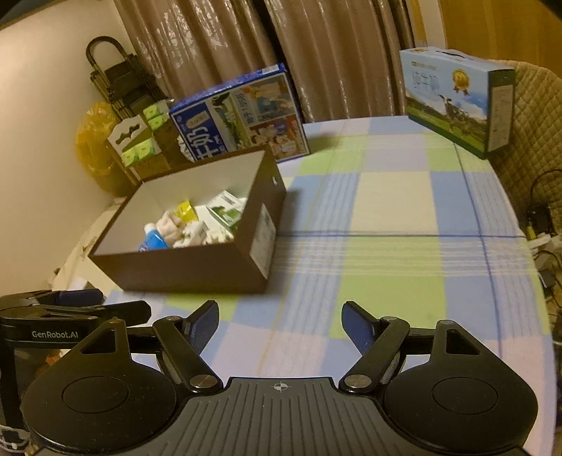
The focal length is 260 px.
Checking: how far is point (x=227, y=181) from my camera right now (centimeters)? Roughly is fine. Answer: 55 cm.
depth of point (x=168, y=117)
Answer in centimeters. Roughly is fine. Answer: 143 cm.
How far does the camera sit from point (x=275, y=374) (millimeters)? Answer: 298 mm.
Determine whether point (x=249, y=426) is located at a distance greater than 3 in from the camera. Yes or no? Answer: No.
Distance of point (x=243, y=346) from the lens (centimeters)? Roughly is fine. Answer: 34 cm.
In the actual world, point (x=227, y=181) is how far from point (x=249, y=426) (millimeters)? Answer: 543 mm.
